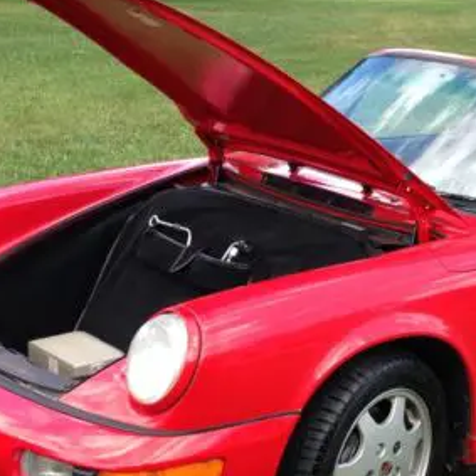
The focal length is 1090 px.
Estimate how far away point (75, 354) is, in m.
3.281
